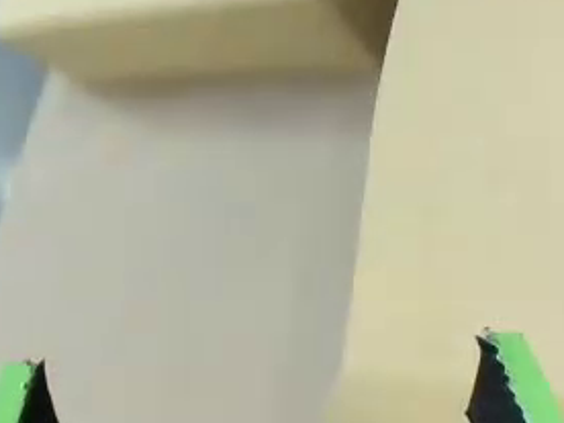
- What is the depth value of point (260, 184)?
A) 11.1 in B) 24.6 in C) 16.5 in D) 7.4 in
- C)
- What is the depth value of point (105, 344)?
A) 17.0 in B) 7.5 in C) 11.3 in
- A)
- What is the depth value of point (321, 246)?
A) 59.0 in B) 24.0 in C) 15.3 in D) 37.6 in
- C)
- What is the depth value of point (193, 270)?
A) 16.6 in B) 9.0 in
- A)
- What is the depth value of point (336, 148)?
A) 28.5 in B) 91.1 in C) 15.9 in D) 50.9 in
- C)
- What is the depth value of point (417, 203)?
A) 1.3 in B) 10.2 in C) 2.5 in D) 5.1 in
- B)
